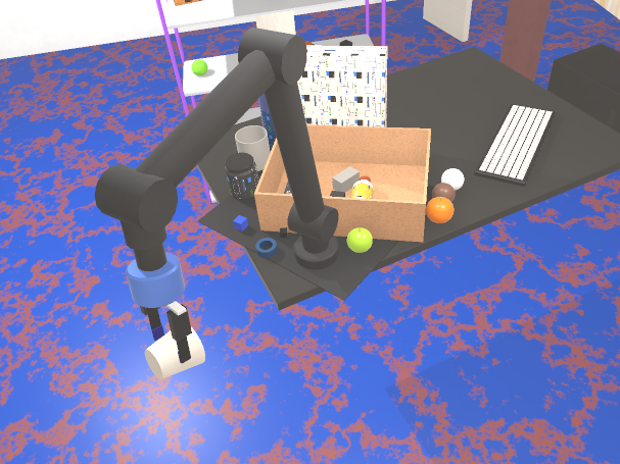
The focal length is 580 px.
far object the point at [273, 462] vs the block at [345, 179] = the point at [273, 462]
the ball at [443, 191] camera distance = 1.44 metres
depth at the box at [345, 86] = 1.52 metres
